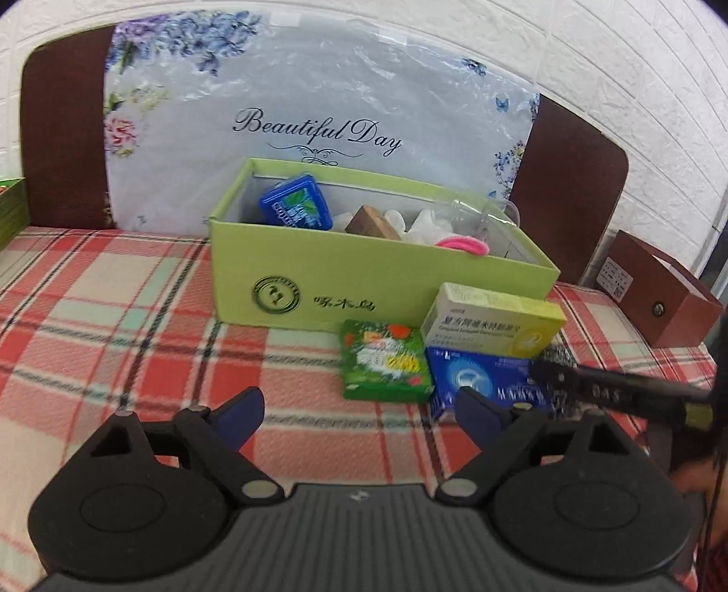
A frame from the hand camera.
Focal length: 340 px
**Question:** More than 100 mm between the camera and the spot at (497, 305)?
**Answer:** yes

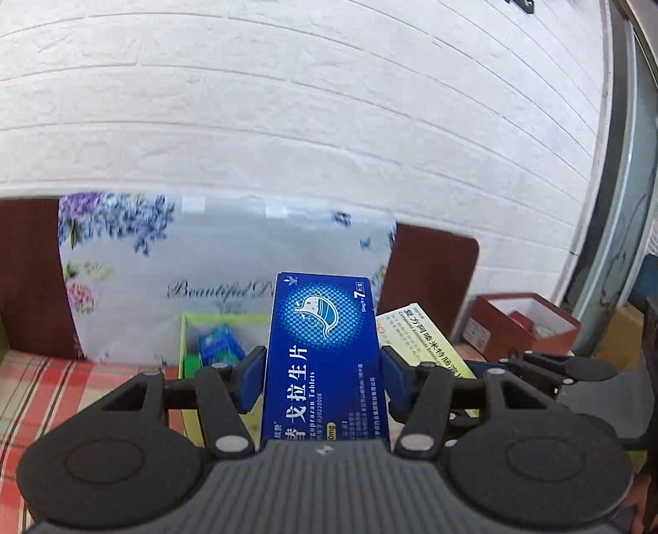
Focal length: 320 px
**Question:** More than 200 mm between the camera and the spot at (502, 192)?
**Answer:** yes

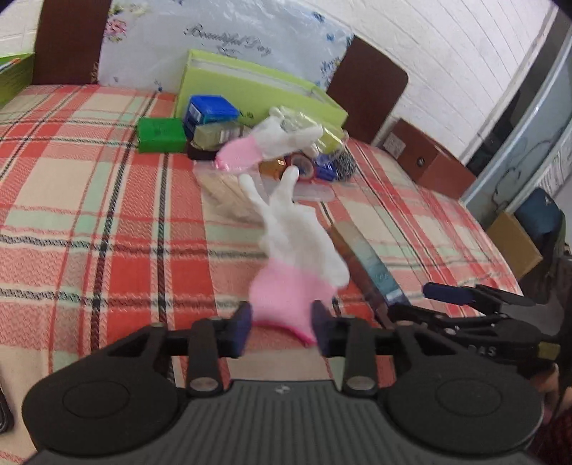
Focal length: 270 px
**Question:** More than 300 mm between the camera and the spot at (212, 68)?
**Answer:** yes

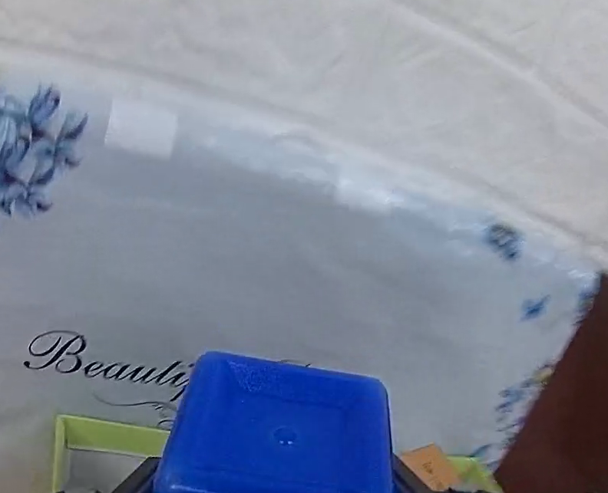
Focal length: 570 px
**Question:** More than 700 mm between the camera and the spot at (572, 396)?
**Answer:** no

